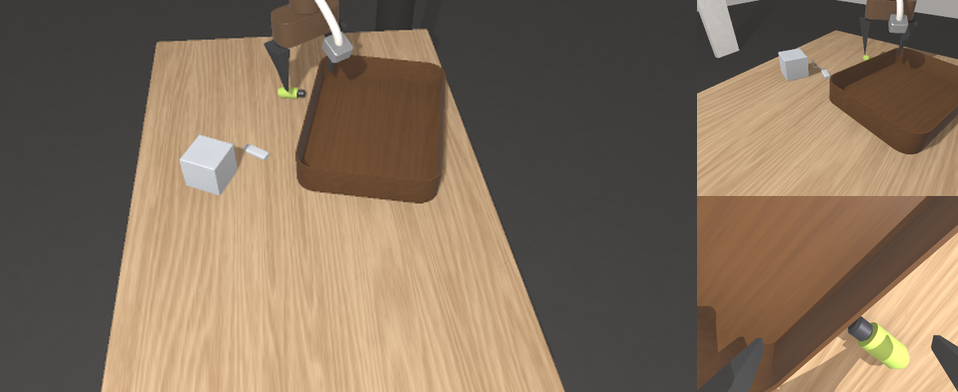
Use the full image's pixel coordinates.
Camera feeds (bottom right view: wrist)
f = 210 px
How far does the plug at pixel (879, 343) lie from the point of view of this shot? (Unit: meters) Close to 0.14 m.
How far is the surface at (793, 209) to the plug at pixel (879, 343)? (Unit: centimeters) Roughly 10 cm.
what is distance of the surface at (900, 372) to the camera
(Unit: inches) Looks like 7 in.
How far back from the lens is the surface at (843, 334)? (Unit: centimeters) Estimated at 16 cm.
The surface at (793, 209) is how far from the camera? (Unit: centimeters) I'd say 12 cm.
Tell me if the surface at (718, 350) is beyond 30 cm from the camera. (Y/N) N
